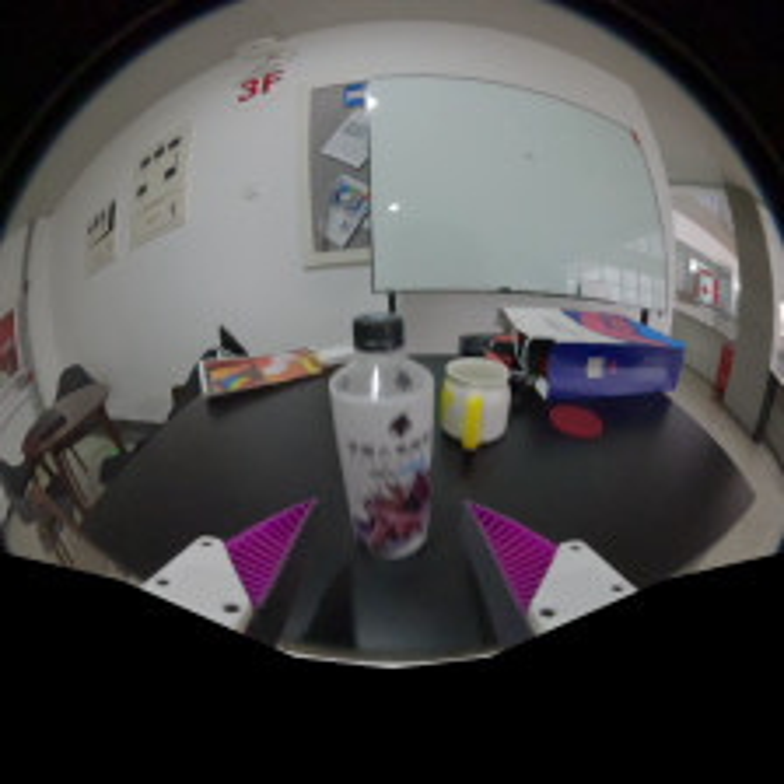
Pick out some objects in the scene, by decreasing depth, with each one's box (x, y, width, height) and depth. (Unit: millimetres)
wall poster: [301, 80, 70, 186]; 986 mm
blue cardboard box: [500, 308, 182, 91]; 452 mm
red round coaster: [550, 406, 52, 32]; 402 mm
white mug: [441, 357, 70, 95]; 346 mm
clear plastic bottle: [329, 312, 105, 248]; 167 mm

